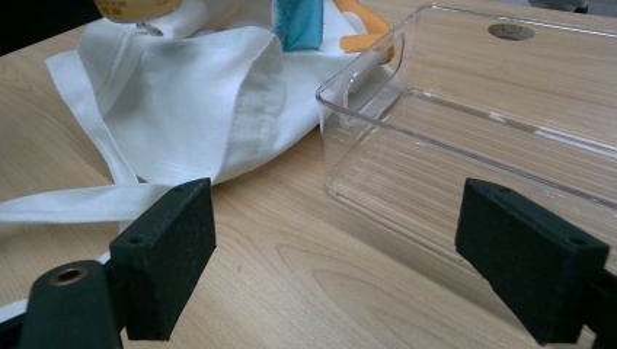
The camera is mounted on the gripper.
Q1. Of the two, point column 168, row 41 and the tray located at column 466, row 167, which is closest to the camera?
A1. The tray located at column 466, row 167

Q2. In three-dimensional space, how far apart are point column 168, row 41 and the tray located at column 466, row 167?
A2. 10.5 inches

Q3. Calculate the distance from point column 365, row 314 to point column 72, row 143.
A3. 11.6 inches

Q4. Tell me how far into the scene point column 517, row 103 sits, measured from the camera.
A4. 11.0 inches

